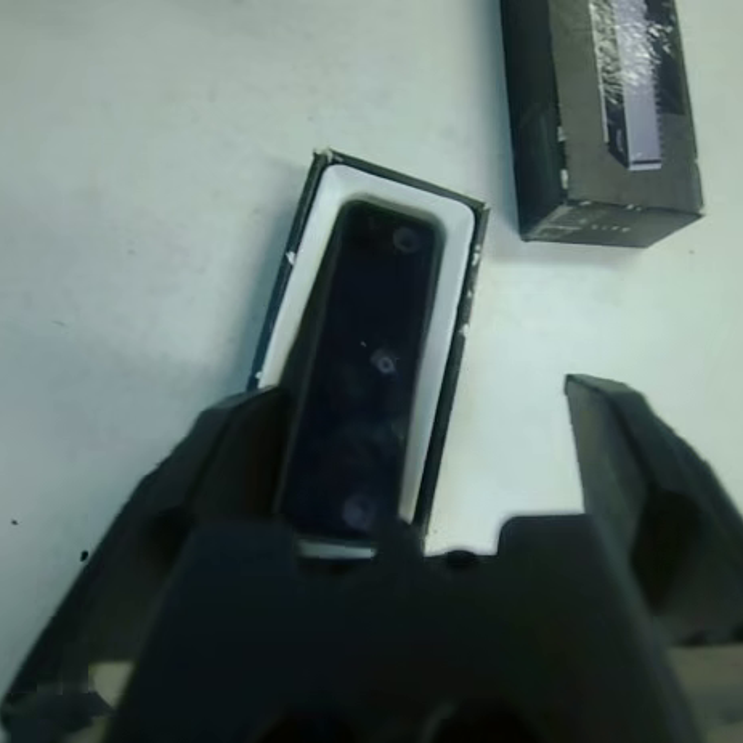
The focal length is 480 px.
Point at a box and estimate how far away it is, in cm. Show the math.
Position in the image: (597, 89)
Edge pixels: (510, 128), (691, 113)
Apparent span = √((691 - 510)² + (128 - 113)²) = 182 px
True span ≈ 6.0 cm
Depth = focal length · true span / apparent span = 480 · 6.0 / 182 = 15.8 cm
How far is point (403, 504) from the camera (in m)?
0.12
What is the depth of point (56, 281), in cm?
12.5
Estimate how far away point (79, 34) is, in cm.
13.1
